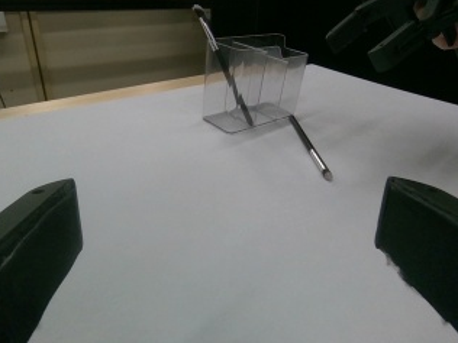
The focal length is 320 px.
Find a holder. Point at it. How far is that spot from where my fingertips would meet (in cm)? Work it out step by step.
Where the fingertips would meet: pixel (224, 190), depth: about 11.4 cm
Holder: pixel (265, 65), depth: about 36.1 cm
Ahead = object depth - fingertip depth = 36.1 - 11.4 = 24.7 cm
Right of the fingertips: about 6.9 cm
Down from the fingertips: about -12.7 cm
Distance = sqrt(ahead^2 + right^2 + down^2) = sqrt(24.7^2 + 6.9^2 + (-12.7)^2) = 28.6 cm
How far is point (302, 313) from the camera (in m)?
0.188
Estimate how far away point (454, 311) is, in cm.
6.7
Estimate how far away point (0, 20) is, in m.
1.184
